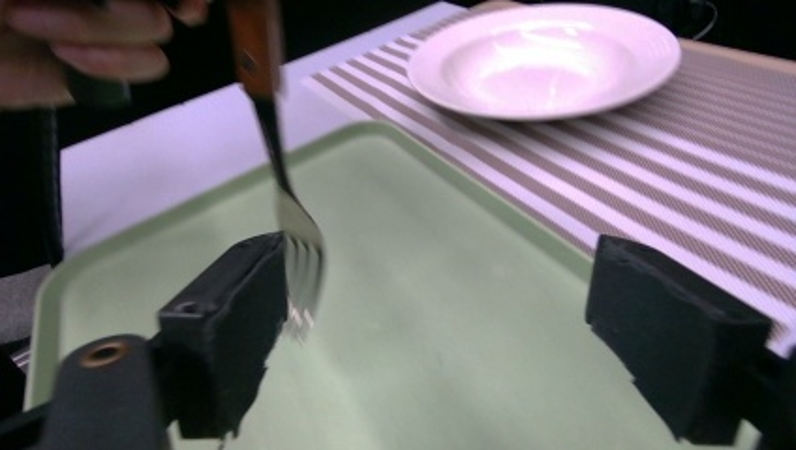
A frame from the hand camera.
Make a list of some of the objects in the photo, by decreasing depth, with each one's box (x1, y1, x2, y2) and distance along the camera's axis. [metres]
- white plate: [407, 4, 681, 120], 0.374 m
- striped placemat: [304, 13, 796, 354], 0.257 m
- green tray: [28, 122, 689, 450], 0.209 m

